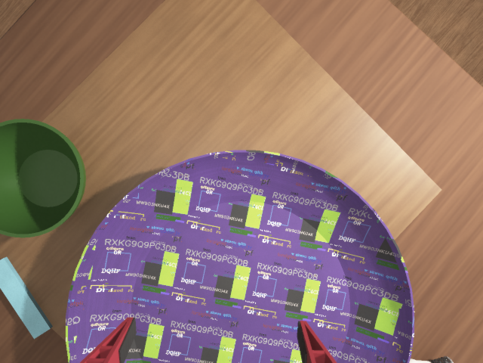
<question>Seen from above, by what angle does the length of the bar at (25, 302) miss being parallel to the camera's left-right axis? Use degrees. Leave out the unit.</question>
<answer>58</answer>
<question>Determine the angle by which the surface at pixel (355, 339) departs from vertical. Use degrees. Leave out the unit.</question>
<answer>60</answer>
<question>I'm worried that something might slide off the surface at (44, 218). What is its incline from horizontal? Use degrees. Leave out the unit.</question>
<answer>63</answer>
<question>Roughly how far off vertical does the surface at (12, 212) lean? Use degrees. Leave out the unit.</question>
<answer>26</answer>
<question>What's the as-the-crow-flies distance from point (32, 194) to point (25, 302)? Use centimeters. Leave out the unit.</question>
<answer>8.7</answer>
